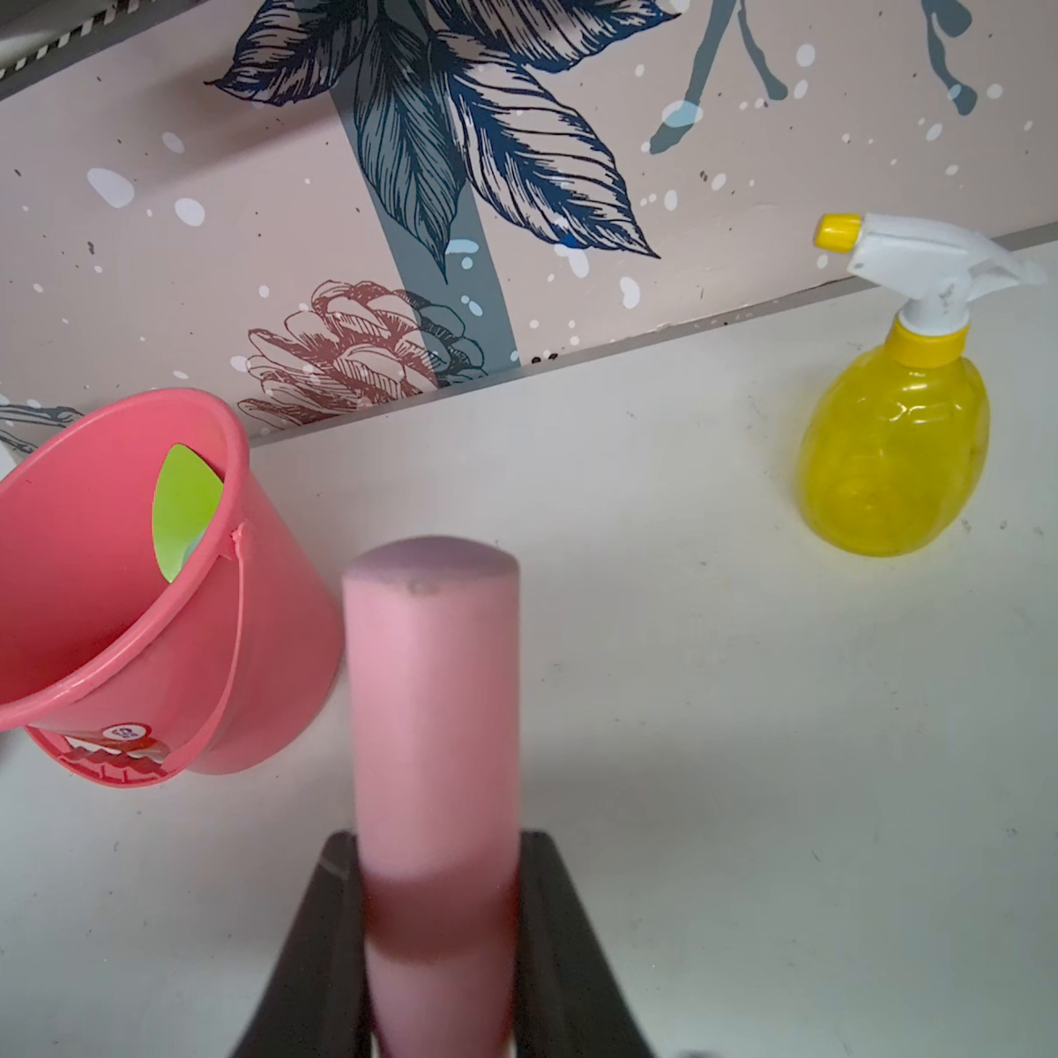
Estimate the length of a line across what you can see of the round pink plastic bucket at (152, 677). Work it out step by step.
True size ≈ 22.2 cm
Opposite edges: (24, 462), (188, 768)
Size in pixels = sqrt((188 - 24)^2 + (768 - 462)^2) = 347 px
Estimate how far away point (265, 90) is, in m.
0.446
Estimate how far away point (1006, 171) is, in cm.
47.9
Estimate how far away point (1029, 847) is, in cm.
27.4
